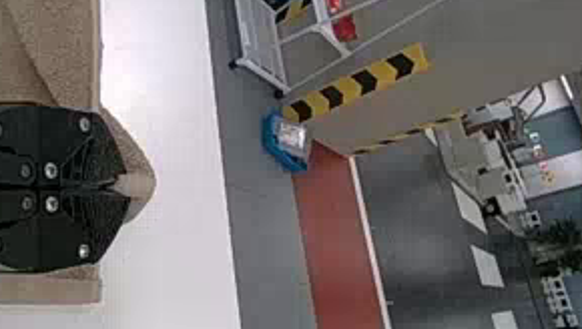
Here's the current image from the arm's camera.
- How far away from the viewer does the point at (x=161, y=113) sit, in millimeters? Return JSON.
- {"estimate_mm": 396}
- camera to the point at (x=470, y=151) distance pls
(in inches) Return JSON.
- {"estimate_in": 267.0}
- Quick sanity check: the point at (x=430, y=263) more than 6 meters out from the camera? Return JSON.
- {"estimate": false}
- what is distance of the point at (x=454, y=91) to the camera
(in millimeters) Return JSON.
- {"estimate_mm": 2404}
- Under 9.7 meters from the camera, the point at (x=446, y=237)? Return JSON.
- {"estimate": true}
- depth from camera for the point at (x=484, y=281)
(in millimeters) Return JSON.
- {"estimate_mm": 6085}
